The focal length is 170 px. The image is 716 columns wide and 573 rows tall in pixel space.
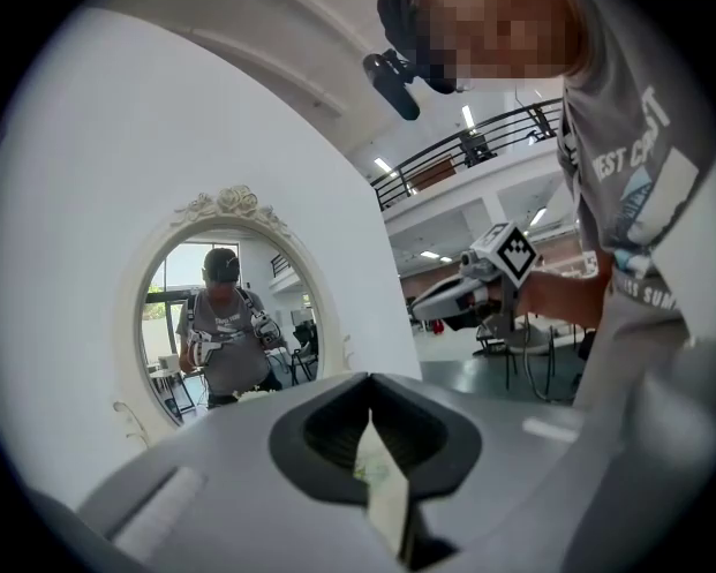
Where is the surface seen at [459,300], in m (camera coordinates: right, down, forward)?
(0.141, 0.019, 0.219)

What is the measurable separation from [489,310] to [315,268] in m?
0.464

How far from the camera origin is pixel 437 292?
9.42 inches

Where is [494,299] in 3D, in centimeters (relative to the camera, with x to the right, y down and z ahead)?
(18.9, 1.7, 20.2)

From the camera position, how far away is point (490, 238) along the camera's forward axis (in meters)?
0.207

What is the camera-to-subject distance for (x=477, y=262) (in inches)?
8.64

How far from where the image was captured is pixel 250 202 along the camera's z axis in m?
0.399

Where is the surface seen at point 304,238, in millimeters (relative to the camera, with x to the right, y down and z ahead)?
(-170, -155, 536)

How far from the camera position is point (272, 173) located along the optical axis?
48.1cm

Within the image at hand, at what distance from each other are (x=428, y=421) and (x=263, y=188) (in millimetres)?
610

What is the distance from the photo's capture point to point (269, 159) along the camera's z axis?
0.478 m

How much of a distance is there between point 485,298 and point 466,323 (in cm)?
6.0

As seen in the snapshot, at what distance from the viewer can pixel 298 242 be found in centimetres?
50.2

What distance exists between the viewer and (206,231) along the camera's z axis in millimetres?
319

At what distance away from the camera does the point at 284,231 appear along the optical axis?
1.548 ft
